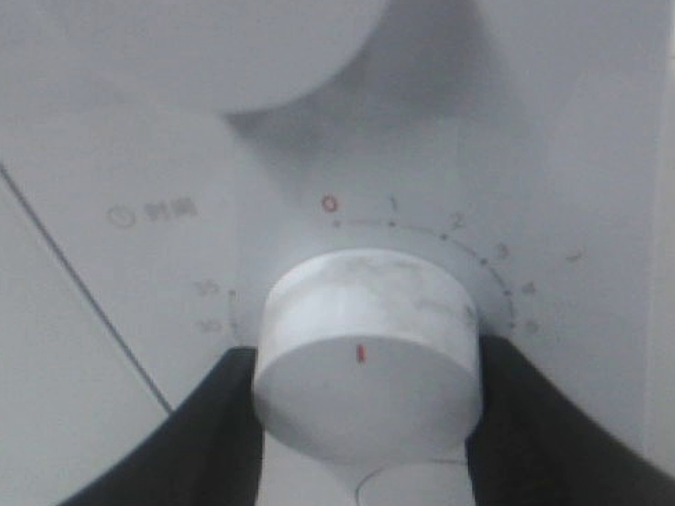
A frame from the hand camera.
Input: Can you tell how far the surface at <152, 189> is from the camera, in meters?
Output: The depth is 0.100 meters.
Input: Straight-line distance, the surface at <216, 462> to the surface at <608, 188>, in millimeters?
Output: Just about 63 millimeters.
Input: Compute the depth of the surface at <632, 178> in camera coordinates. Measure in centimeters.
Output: I'd estimate 9.5 centimeters.
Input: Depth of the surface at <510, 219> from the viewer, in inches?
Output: I'd say 3.9 inches.
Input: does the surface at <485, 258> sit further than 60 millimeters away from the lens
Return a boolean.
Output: true
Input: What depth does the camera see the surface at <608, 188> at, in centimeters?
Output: Maybe 9.6 centimeters.
